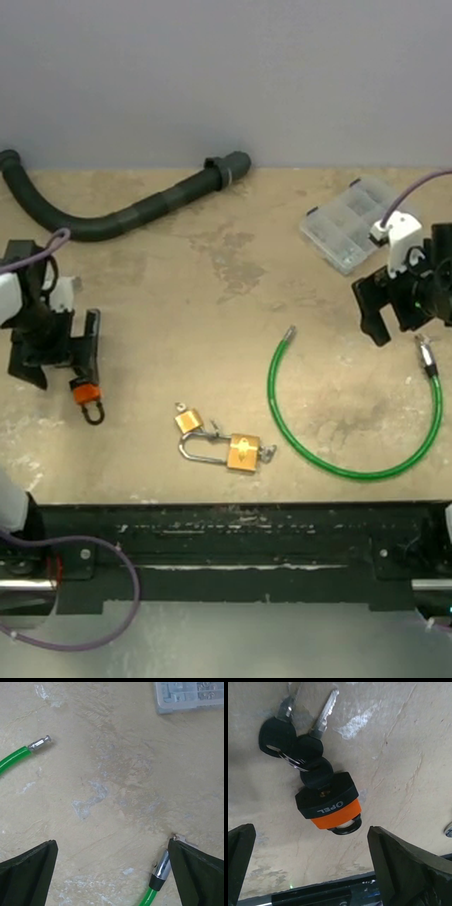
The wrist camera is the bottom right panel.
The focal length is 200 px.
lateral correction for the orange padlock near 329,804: Right.
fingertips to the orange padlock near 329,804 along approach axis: 1.2cm.
